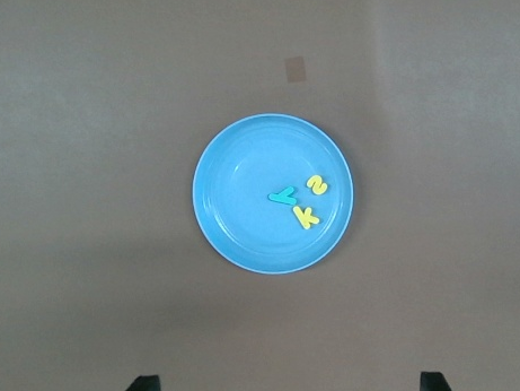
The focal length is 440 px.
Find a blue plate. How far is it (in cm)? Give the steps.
Position in the image: (267, 154)
Edges: (193, 193), (352, 193)
Apparent size = 352 - 193 = 159 px
Physical size ~ 19.7 cm
Distance = focal length * physical size / apparent size = 440 * 19.7 / 159 = 54.5 cm
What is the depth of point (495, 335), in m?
0.59
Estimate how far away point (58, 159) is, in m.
0.56
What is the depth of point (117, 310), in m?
0.58
